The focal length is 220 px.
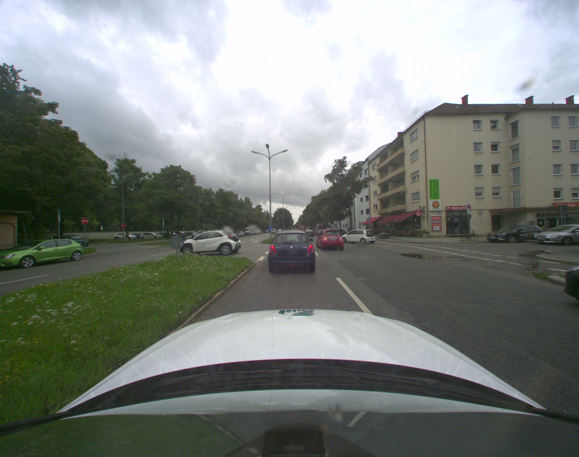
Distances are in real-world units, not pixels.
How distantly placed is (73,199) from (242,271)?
53.5ft

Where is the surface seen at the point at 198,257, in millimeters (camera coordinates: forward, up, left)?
(8669, -1208, 3795)

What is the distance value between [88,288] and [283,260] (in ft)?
16.3

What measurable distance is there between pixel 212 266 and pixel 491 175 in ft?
111

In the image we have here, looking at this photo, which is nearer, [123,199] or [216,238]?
[216,238]

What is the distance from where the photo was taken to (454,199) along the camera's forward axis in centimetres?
2618

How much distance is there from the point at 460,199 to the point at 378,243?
13496mm

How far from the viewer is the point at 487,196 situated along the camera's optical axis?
26249mm

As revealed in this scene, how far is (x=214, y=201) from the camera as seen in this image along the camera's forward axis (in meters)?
39.6

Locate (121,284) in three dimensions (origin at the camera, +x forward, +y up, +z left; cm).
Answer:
(513, -135, 407)

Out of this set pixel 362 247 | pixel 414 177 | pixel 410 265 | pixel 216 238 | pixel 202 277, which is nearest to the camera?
pixel 202 277

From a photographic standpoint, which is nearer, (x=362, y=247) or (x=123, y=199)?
(x=362, y=247)

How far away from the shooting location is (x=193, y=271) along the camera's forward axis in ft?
20.9

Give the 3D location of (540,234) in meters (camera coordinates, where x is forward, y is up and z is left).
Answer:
(16.39, -0.53, -18.64)

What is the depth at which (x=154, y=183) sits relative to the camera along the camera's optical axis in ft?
96.4

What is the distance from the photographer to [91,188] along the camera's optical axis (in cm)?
1582

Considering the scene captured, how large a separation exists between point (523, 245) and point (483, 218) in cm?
1221

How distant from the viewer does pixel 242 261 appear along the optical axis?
8.39 meters

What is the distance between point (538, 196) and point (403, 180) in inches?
583

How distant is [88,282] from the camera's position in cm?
553

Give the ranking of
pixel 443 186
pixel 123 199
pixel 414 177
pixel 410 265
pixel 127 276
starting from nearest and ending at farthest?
pixel 127 276
pixel 410 265
pixel 443 186
pixel 414 177
pixel 123 199

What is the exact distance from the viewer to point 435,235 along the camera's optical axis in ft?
85.8

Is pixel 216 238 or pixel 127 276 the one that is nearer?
pixel 127 276
